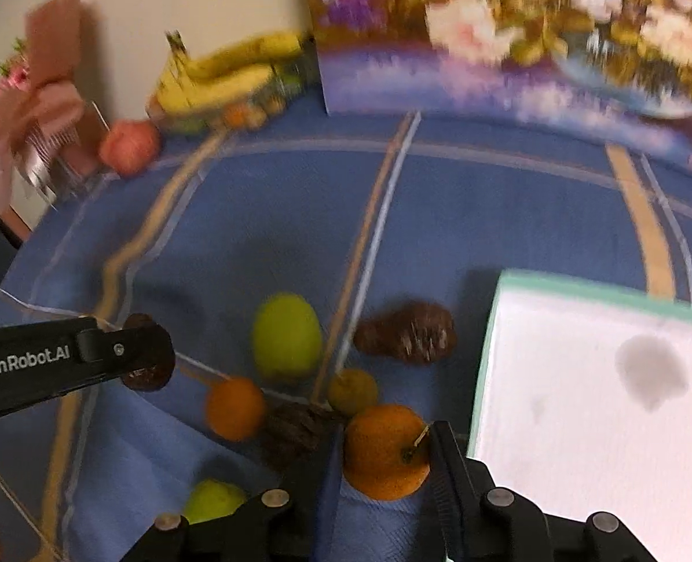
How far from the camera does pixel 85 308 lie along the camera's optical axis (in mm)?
281

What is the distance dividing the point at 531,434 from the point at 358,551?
107 millimetres

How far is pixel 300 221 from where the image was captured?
0.863 ft

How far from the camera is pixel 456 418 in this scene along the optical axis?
0.544 ft

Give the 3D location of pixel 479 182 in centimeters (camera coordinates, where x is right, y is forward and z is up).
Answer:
(9.9, 25.1, 7.9)

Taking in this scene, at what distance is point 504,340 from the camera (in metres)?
0.181

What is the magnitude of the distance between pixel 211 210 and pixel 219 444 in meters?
0.202

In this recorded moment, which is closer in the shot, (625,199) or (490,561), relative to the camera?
(490,561)

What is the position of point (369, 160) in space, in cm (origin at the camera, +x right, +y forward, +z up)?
(1.8, 28.9, 10.3)

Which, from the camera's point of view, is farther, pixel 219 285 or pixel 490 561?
pixel 219 285

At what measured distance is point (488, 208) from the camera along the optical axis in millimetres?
234

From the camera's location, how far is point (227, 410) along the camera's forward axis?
169 millimetres

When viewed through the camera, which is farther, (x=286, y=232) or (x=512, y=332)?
(x=286, y=232)

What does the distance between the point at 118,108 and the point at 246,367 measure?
59.5cm

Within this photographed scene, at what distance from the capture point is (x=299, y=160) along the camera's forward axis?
1.021 feet

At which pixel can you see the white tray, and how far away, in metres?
(639,463), 0.122 metres

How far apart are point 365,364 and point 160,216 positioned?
0.262 meters

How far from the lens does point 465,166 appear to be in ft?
0.866
